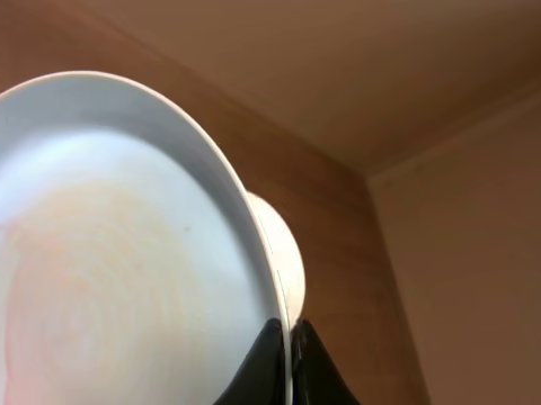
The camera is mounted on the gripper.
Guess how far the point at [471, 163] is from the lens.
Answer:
68.3cm
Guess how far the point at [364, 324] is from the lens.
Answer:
59.9cm
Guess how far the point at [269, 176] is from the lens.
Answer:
57.4cm
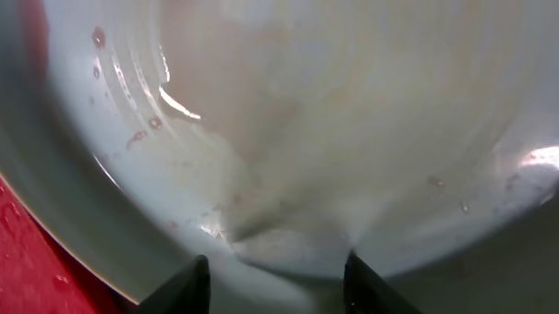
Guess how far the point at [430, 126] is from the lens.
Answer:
8.0cm
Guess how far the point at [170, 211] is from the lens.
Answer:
10.6cm
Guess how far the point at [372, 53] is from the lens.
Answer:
7.8cm
